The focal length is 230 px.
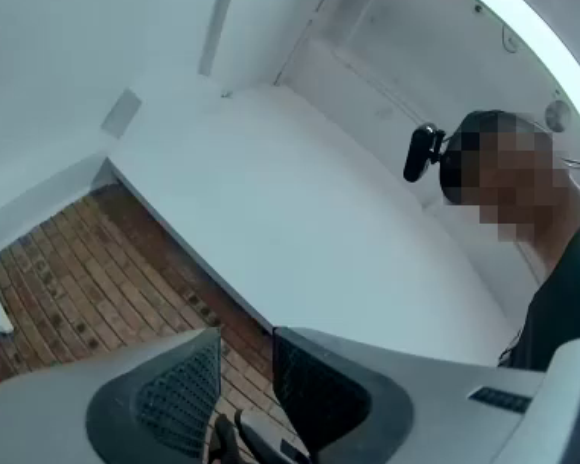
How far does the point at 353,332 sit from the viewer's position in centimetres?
103.4

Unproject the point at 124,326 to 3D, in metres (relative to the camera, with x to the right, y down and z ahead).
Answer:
(-0.600, 0.369, 0.688)

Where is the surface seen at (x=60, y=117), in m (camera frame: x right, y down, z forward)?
(-0.898, -0.455, 0.567)

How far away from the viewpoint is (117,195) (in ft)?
2.91

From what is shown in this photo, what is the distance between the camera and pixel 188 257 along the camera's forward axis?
944mm

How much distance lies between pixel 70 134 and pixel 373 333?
168.8 centimetres

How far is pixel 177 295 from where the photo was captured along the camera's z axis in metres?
0.85

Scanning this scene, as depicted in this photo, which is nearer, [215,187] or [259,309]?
[259,309]

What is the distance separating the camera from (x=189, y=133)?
42.75 inches

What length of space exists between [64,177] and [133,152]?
0.33m

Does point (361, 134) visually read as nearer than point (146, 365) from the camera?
No

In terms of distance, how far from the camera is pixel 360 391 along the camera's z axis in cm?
6.5

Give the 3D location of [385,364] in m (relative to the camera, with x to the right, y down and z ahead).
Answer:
(0.035, 0.047, 0.076)

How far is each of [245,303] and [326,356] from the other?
2.724 feet

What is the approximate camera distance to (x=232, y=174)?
109.9cm

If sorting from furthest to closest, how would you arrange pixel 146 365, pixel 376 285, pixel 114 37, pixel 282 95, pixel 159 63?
pixel 282 95 > pixel 376 285 > pixel 159 63 > pixel 114 37 > pixel 146 365

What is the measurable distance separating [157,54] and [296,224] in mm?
1073

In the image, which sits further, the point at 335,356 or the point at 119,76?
the point at 119,76

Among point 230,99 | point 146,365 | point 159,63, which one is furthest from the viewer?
point 230,99

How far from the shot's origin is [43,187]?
0.57 meters

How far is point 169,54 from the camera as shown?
0.82m

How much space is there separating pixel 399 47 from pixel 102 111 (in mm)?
2149

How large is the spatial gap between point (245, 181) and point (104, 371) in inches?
44.11
